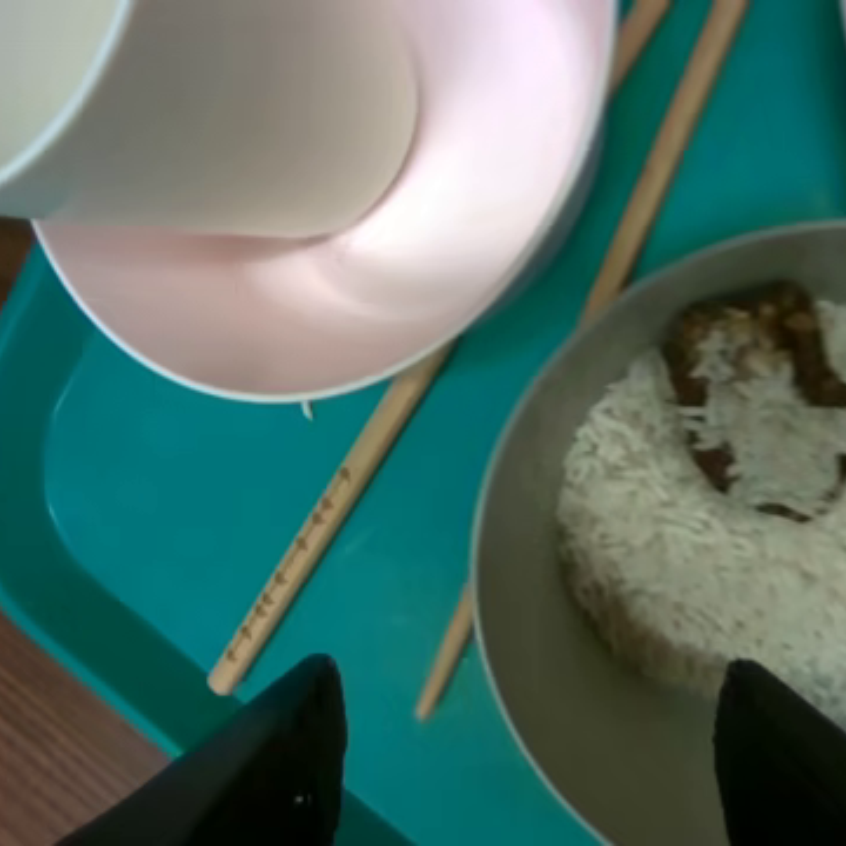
If the robot turned its wrist camera as little as possible so that the chopstick at (687,95) ended up dead centre, would it turn left or right? -> right
If someone accidentally deleted half the image and the part of the pink bowl at (264,318) vanished, which half went, left or right? -> left
Would the chopstick at (687,95) mostly fit inside a crop of the image's left half? -> no
